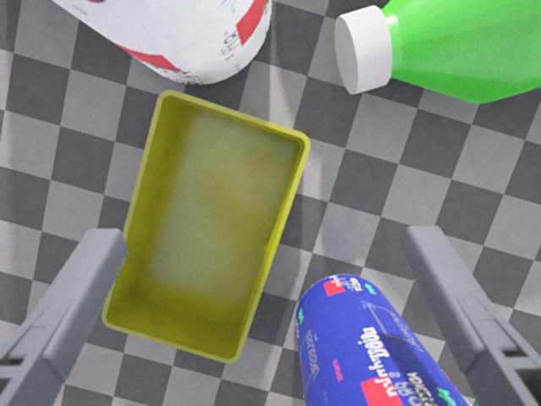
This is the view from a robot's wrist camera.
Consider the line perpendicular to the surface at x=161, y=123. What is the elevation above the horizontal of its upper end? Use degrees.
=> 0
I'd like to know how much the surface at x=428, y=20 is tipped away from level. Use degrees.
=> 31
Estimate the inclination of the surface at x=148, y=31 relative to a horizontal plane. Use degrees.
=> 90
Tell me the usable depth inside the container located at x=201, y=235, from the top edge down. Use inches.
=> 1.1
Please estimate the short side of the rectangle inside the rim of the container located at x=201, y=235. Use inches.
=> 2.5
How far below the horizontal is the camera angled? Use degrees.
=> 81
